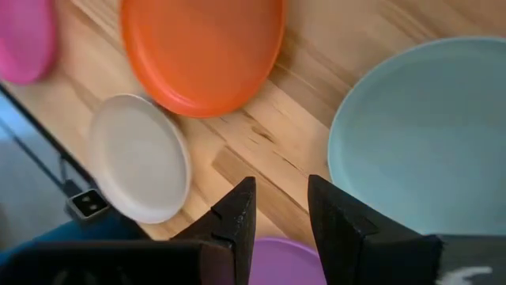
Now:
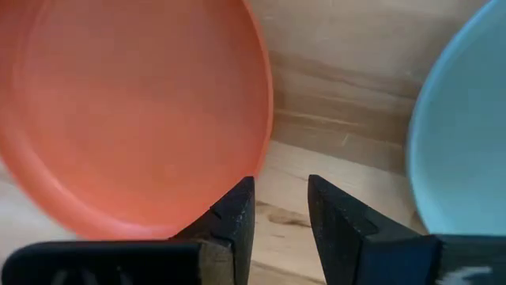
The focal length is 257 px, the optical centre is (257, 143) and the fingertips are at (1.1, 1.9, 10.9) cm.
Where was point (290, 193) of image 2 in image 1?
[269, 117]
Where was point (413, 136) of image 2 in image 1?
[340, 108]
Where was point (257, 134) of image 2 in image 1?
[260, 71]
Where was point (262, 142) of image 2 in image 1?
[261, 77]
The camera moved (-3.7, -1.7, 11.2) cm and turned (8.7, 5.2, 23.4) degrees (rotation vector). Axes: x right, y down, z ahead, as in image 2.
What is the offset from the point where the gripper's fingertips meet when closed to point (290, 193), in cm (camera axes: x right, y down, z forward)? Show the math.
In image 1: (269, 117)
Lens distortion: small
Without the rotation = (269, 117) rotated by (-8.7, -5.2, -23.4) degrees = (243, 157)
Parallax in x = 243 - 290 = -47 px
Pixels from centre = 243 - 257 = -14 px
Depth = (focal length · move right - pixels from centre · move ahead) / parallax = (257 · (-3.7) - (-14) · 11.2) / (-47) = (-950.9 - (-156.8)) / (-47) = -794.1 / (-47) = 16.9 cm
Right of the camera = (x - centre x) · depth / focal length = (290 - 257) · 16.9 / 257 = 2.2 cm
Down from the camera = (y - centre y) · depth / focal length = (193 - 143) · 16.9 / 257 = 3.3 cm
From the fingertips = (right, down, depth) - fingertips = (2.2, 3.3, 16.9) - (1.1, 1.9, 10.9) = (1.1, 1.4, 6.0) cm
Between the fingers? no
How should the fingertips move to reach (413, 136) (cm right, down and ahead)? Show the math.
In image 1: (340, 108)
Lens distortion: small
Without the rotation = (340, 108) rotated by (-8.7, -5.2, -23.4) degrees = (302, 122)
Parallax in x = 302 - 413 = -111 px
Pixels from centre = 302 - 257 = 45 px
Depth = (focal length · move right - pixels from centre · move ahead) / parallax = (257 · (-3.7) - 45 · 11.2) / (-111) = (-950.9 - 504) / (-111) = -1454.9 / (-111) = 13.1 cm
Right of the camera = (x - centre x) · depth / focal length = (413 - 257) · 13.1 / 257 = 8.0 cm
Down from the camera = (y - centre y) · depth / focal length = (136 - 143) · 13.1 / 257 = -0.4 cm
From the fingertips = (right, down, depth) - fingertips = (8.0, -0.4, 13.1) - (1.1, 1.9, 10.9) = (6.9, -2.3, 2.2) cm
Between the fingers? no
